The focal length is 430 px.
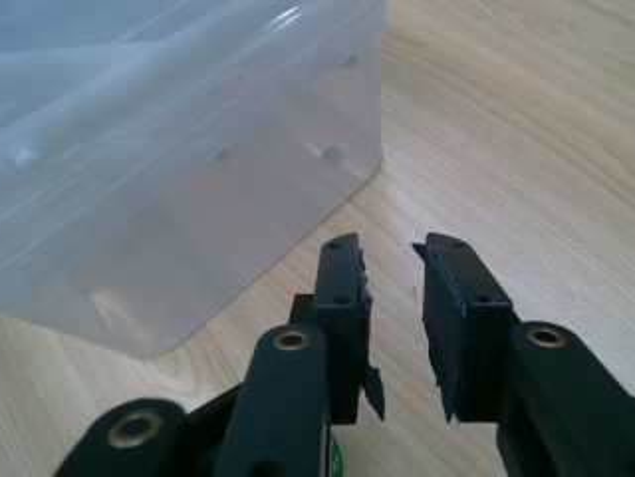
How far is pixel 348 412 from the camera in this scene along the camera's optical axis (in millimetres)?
80

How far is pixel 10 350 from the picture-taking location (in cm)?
22.1

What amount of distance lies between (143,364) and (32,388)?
5.2cm

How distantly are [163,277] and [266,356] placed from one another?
109 mm

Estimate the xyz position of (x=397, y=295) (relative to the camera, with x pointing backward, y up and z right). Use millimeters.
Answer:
(-200, -27, 38)

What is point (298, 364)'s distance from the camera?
6.6 centimetres

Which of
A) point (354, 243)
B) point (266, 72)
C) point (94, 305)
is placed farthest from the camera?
point (94, 305)

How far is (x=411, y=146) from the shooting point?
0.24 metres

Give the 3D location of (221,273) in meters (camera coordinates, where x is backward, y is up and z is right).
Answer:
(-0.192, -0.015, -0.041)

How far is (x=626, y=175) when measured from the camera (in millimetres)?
209

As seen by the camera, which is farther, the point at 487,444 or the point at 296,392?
the point at 487,444

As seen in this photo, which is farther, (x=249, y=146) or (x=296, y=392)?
(x=249, y=146)

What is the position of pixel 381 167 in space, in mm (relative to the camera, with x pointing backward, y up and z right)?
(-237, 39, 36)

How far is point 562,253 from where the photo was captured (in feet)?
0.64

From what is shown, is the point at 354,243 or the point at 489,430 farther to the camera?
the point at 489,430

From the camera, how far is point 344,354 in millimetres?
78

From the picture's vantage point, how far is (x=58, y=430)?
7.79 inches

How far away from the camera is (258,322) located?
8.08 inches

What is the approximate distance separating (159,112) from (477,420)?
4.25 inches

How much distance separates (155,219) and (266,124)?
0.05 metres

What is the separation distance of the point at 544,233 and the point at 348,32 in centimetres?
13.4

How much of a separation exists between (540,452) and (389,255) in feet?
0.49

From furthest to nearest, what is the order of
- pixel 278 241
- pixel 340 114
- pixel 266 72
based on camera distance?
pixel 278 241 → pixel 340 114 → pixel 266 72
